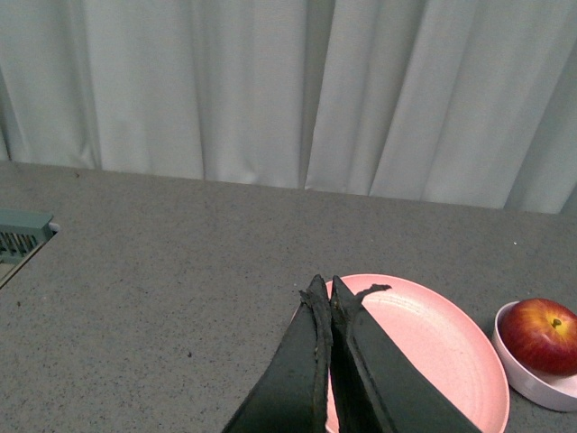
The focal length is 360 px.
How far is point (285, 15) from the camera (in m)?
0.537
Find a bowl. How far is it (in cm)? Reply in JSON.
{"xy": [552, 391], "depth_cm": 34.6}
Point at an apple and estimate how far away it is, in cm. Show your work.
Position in the image: (537, 329)
Endpoints: (537, 298), (537, 371)
Apparent size = 371 - 298 = 73 px
Physical size: about 7.6 cm
Distance = focal length * physical size / apparent size = 360 * 7.6 / 73 = 37.5 cm
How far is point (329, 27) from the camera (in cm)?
55.6
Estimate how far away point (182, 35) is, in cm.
56.7
